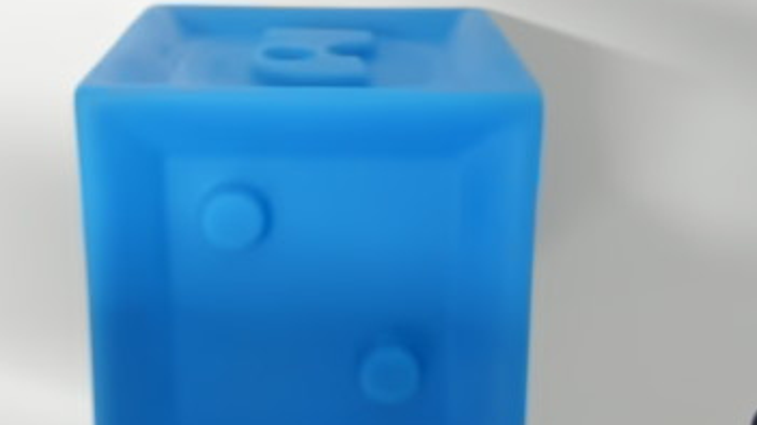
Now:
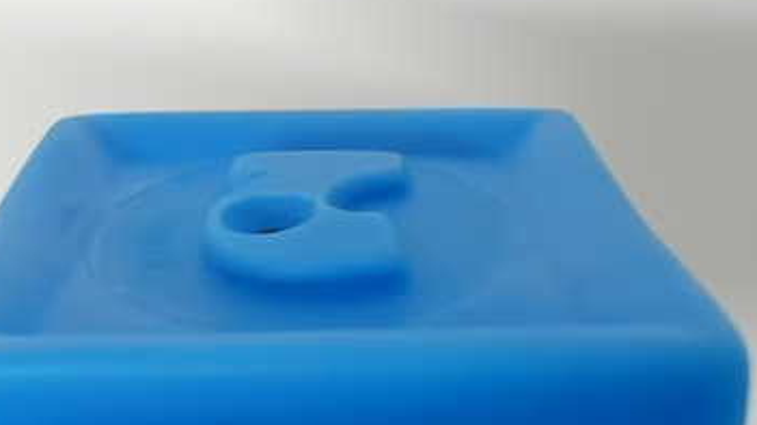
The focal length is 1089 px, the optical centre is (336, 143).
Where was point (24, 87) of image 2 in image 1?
out of view
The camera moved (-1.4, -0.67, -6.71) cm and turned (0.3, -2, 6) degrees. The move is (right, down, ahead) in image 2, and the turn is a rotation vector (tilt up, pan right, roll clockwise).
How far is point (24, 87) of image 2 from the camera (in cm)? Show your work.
In image 1: out of view, so can't triangulate
Depth by eye ≈ 23.7 cm
